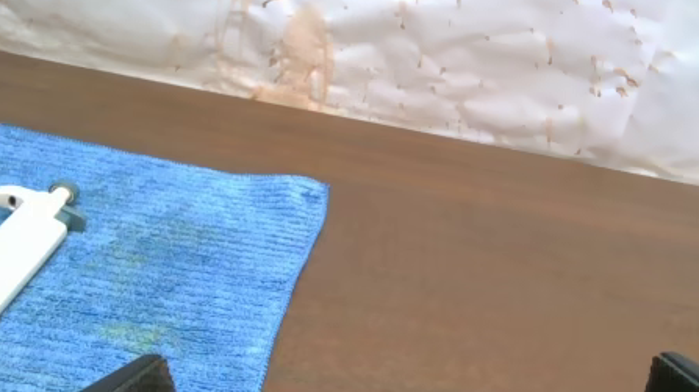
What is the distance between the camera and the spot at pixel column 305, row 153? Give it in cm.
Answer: Its depth is about 52.4 centimetres.
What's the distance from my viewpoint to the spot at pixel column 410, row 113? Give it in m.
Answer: I'd estimate 0.611 metres.
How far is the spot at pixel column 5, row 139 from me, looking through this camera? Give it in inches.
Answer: Estimated at 18.3 inches.
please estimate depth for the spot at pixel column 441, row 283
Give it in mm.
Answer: About 378 millimetres from the camera.
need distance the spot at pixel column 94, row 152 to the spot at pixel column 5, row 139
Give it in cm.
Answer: Somewhere around 7.3 centimetres.
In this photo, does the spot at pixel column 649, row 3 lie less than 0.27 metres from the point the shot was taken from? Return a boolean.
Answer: False
